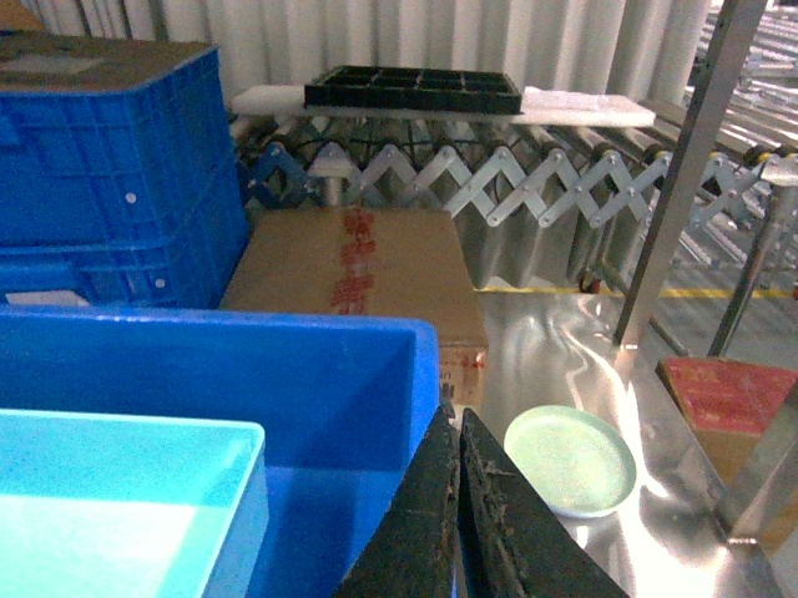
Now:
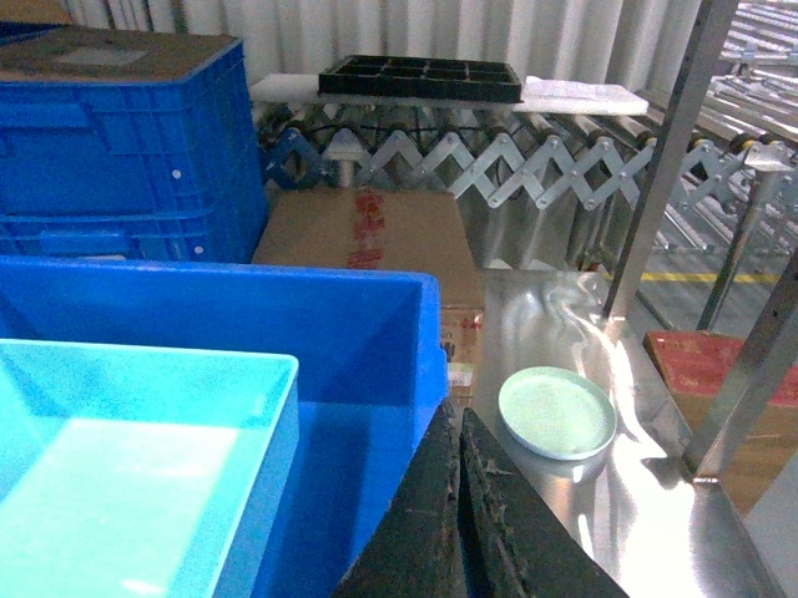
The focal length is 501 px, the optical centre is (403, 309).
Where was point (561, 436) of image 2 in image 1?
[575, 489]
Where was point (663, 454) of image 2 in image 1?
[692, 508]
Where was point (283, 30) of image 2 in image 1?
[268, 39]
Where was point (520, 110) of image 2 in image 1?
[520, 122]
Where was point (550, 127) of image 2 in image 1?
[552, 140]
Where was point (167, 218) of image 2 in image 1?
[122, 248]
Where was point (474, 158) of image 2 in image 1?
[471, 174]
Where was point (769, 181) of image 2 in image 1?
[788, 196]
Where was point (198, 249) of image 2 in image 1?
[160, 283]
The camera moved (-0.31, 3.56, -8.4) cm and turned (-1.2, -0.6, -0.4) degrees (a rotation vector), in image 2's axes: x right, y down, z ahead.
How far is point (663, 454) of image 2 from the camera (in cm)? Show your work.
Match in image 1: (692, 508)
Lens distortion: small
With the camera's turn undone = (692, 508) rotated by (1.2, 0.6, 0.4) degrees = (695, 499)
Shift in y = 499 - 454 = 45 px
Pixels from centre = 499 - 309 = 190 px
Depth = (focal length × move down - pixels from centre × move ahead) / shift = (501 × 3.56 - 190 × (-8.4)) / 45 = (1783.56 - (-1596)) / 45 = 3379.56 / 45 = 75.1 cm
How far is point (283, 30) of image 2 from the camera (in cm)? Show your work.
Match in image 1: (268, 39)
Lens distortion: small
With the camera's turn undone = (268, 39) rotated by (1.2, 0.6, 0.4) degrees = (274, 25)
Shift in x = 274 - 283 = -9 px, too small to triangulate
Estimated depth ≈ 148.4 cm
